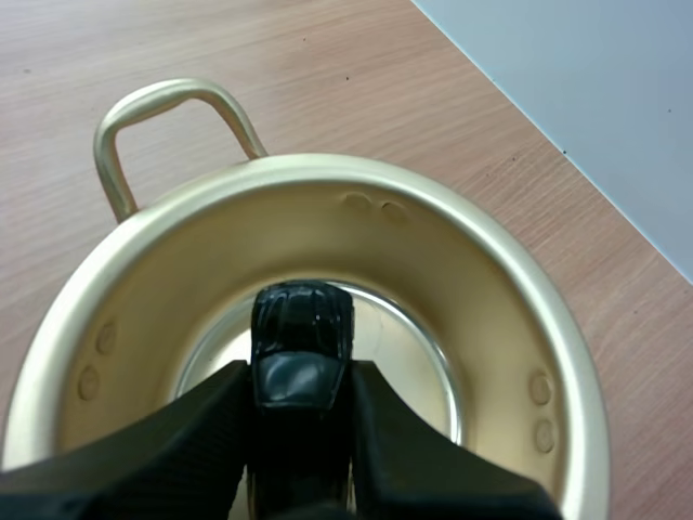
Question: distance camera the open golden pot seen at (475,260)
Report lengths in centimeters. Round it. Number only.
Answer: 14

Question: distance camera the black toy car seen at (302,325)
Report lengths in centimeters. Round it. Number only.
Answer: 11

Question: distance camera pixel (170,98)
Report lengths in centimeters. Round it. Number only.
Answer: 25

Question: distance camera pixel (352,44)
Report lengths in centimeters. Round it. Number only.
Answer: 29

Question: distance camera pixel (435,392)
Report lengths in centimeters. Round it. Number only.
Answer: 18

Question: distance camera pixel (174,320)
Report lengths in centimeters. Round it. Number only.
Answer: 16

